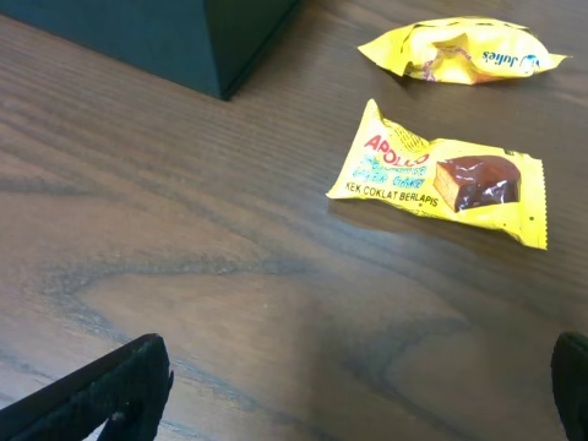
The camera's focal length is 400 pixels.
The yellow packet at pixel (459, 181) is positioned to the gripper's right.
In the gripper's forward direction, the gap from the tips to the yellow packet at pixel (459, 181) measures 11.3 cm.
